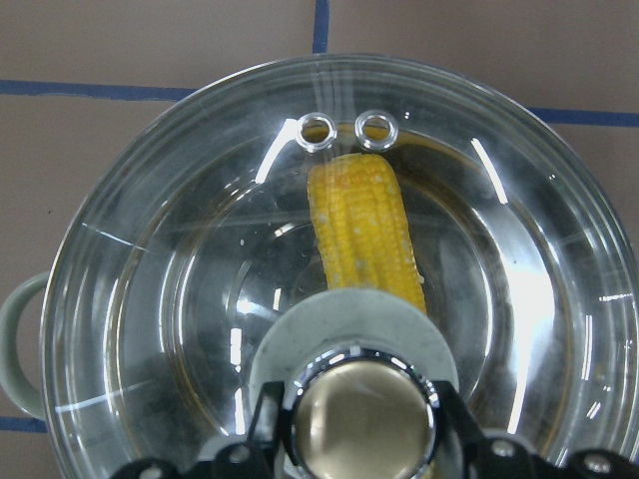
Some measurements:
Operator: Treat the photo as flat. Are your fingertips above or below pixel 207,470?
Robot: In the photo, the fingertips are above pixel 207,470.
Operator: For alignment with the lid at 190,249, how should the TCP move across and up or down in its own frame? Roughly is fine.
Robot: The gripper is lined up with the lid at 190,249 once it moves 8 cm left and 4 cm up.
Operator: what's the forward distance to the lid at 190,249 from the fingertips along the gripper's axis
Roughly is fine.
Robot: The forward offset of the lid at 190,249 from the gripper's fingertips along the gripper's axis is 8 cm.
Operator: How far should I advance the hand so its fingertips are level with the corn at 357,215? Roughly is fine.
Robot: Looking down the gripper's axis, the fingertips are behind the corn at 357,215 by 7 cm.
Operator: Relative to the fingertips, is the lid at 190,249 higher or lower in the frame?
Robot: The lid at 190,249 is higher in the frame.
